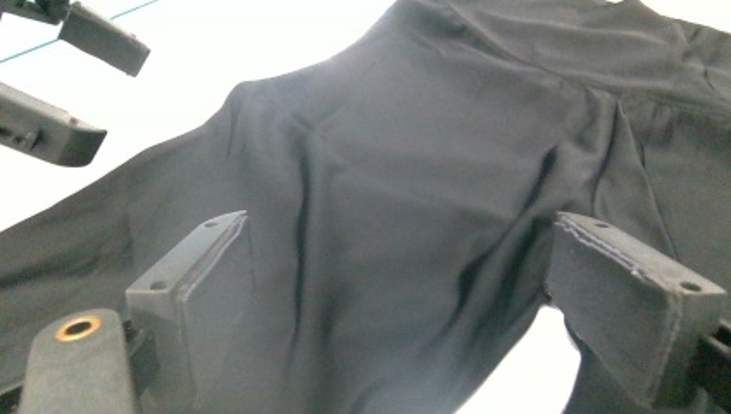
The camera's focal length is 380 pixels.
[request] How much farther away does point [402, 35] sit than point [399, 88]?
[reply] 4.1 centimetres
[request] Need the closer of the shorts at [414, 156] and point [49, 145] to the camera.
[reply] point [49, 145]
[request] Need depth of point [57, 214] from the camera.
[reply] 18.2 centimetres
[request] Point [495, 278] — depth?
[reply] 15.9 centimetres
[request] Let me check the distance from the shorts at [414, 156] to point [57, 214].
[reply] 18.1 centimetres
[request] Distance of point [399, 88] relative to point [469, 311]?
[reply] 15.0 centimetres
[request] the depth at point [511, 318]?
[reply] 14.8 centimetres
